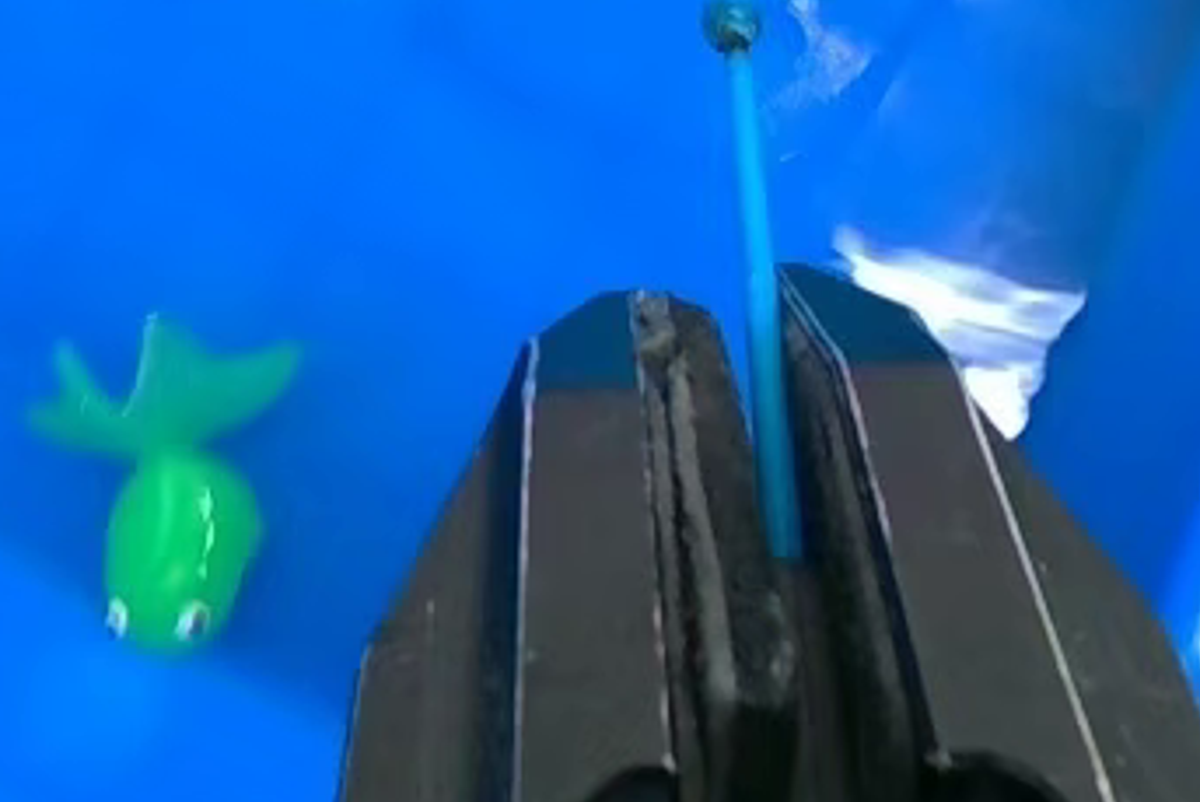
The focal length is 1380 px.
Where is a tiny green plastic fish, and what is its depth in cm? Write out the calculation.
Position in the image: (187, 534)
Endpoints: (117, 632), (175, 329)
Size in the image = √((175 − 117)² + (632 − 329)²) = 309 px
Physical size ≈ 3.7 cm
Depth = focal length × physical size ÷ size in the image = 1380 × 3.7 ÷ 309 = 16.5 cm
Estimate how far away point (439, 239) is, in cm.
18.1
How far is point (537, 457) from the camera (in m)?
0.069
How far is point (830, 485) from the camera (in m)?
0.071
